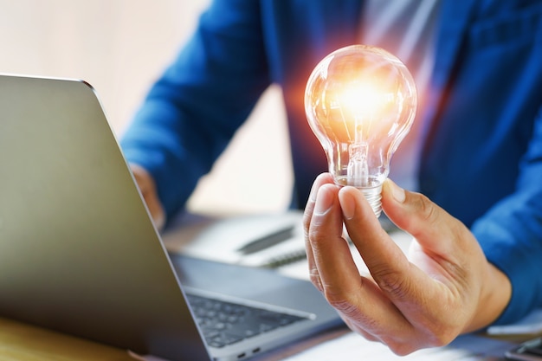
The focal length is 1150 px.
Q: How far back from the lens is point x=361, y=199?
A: 59.7 centimetres
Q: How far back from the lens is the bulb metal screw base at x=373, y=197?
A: 61.7 centimetres
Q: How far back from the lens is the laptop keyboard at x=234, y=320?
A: 75.9 centimetres
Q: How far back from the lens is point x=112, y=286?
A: 68.7 centimetres
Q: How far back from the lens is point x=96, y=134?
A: 62.5 centimetres
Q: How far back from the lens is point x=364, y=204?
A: 59.8 centimetres
